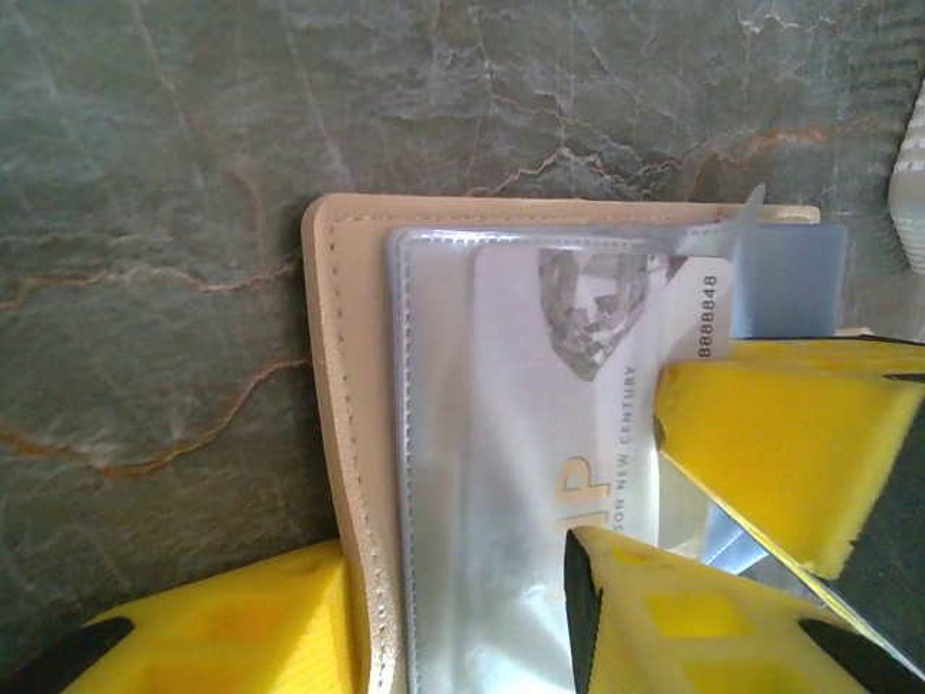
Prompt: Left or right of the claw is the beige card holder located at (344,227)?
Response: left

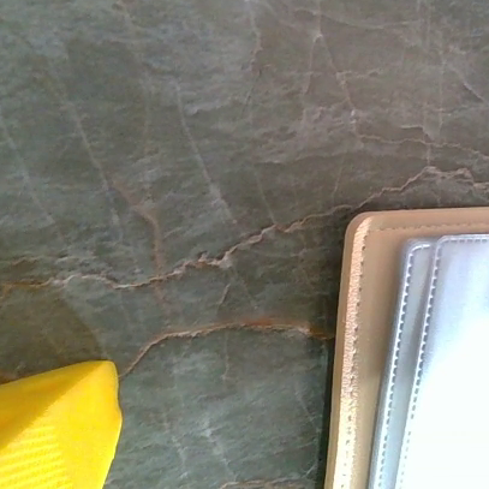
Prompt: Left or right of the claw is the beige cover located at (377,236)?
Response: right

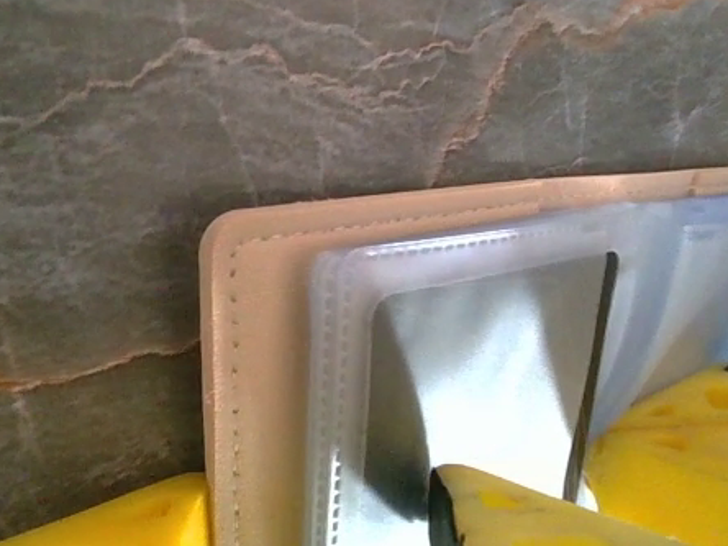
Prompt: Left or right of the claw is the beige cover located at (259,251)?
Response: left

